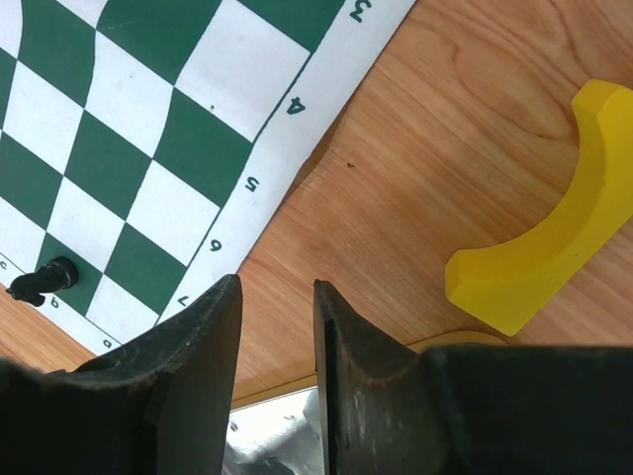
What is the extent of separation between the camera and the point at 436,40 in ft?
0.440

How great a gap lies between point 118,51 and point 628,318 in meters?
0.213

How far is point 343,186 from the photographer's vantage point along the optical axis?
6.35 inches

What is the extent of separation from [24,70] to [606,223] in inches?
8.84

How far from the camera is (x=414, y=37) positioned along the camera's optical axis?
135mm

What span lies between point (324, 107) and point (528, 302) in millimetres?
92

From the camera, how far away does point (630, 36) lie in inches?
4.82

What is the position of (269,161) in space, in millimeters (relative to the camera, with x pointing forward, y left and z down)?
(163, 18, -29)

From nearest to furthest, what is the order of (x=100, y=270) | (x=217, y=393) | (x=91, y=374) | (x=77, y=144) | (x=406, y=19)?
1. (x=91, y=374)
2. (x=217, y=393)
3. (x=406, y=19)
4. (x=77, y=144)
5. (x=100, y=270)

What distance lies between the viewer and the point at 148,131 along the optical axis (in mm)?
171

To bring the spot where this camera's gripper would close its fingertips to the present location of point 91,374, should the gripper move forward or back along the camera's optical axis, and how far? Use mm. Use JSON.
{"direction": "back", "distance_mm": 83}

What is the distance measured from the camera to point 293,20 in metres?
0.141

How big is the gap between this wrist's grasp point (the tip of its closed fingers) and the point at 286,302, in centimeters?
4.3

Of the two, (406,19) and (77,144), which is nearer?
(406,19)

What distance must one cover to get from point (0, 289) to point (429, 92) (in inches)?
10.24

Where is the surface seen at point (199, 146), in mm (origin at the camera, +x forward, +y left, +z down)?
(168, 47, -37)

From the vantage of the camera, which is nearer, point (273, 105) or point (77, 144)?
point (273, 105)

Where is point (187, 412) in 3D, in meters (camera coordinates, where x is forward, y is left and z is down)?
(0.077, 0.024, 0.032)

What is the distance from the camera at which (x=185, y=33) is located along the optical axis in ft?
0.495

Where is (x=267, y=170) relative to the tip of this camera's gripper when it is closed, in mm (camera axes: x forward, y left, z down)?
(16, 5, -43)

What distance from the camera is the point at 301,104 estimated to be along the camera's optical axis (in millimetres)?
151

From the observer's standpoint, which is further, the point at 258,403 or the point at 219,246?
the point at 258,403

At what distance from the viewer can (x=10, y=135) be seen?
0.192 meters

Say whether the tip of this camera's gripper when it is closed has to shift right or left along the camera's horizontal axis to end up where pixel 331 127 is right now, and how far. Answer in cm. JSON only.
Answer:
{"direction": "right", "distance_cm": 2.0}

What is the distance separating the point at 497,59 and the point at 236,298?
110 millimetres

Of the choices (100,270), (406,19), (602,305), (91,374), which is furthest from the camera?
(100,270)

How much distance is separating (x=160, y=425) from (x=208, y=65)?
0.428ft
